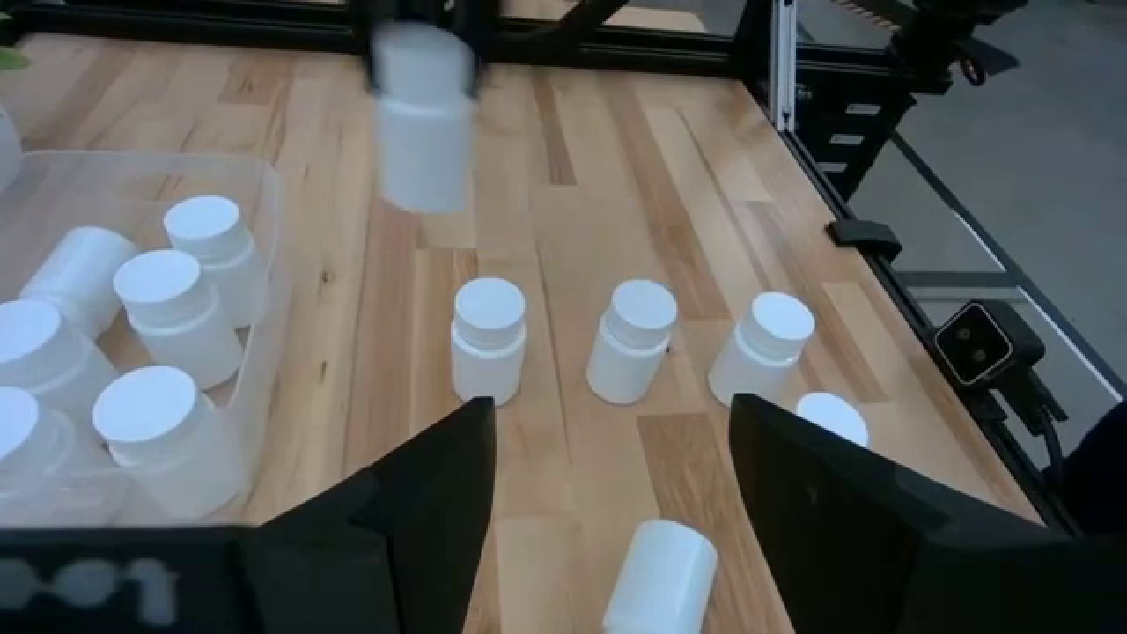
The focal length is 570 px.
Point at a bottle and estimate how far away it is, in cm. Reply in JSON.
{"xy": [636, 324], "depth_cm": 29.6}
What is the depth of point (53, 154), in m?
0.42
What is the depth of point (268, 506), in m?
0.28
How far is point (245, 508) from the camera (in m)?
0.28
